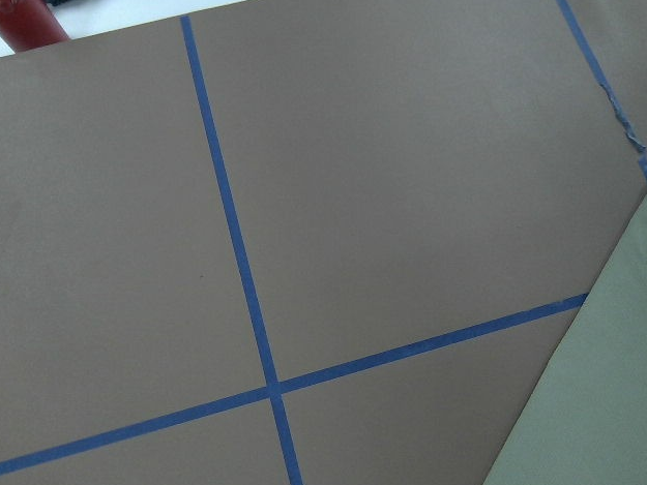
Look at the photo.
Q: Tell me the distance between point <407, 264> and point <96, 131>. In inches, please. Answer in a sentence.
A: The direct distance between point <407, 264> and point <96, 131> works out to 13 inches.
Q: Estimate how far from the lens point <48, 170> is. In inches, please. Answer in a sentence.
A: Along the camera's viewing axis, point <48, 170> is 18 inches out.
Q: Could you estimate how far point <96, 131> is from the camera in inches? Answer in a sentence.
A: Along the camera's viewing axis, point <96, 131> is 19 inches out.
Q: Which one is more distant from the lens: point <382, 222> or point <6, 47>? Answer in a sentence.
A: Of the pair point <382, 222> and point <6, 47>, the one farther out is point <6, 47>.
Q: How far off is point <407, 264> from whoever took this picture in inches? Answer in a sentence.
A: In this image, the depth of point <407, 264> is roughly 17 inches.
Q: How far off is point <29, 214> from whoever took this picture in inches? Answer in a sentence.
A: Point <29, 214> appears at a camera distance of 18 inches.
Q: Distance of point <635, 467> from camera < 6.5 inches? Write 1 for yes and 0 for no.
A: 0
